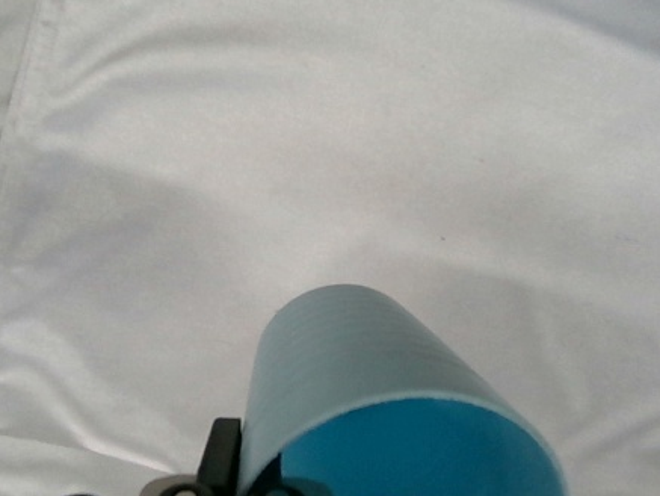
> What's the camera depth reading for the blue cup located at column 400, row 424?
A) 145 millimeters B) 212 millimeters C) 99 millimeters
B
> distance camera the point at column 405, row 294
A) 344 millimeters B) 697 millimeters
A
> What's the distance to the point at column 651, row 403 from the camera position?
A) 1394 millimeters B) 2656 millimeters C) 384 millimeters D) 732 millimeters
C
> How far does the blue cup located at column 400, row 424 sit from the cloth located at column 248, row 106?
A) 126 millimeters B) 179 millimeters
B
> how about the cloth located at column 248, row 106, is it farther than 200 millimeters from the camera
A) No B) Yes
B
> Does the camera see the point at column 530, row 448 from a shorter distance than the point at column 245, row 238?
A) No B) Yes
B
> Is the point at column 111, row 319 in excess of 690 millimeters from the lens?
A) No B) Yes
A
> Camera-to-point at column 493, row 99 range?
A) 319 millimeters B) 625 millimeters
A
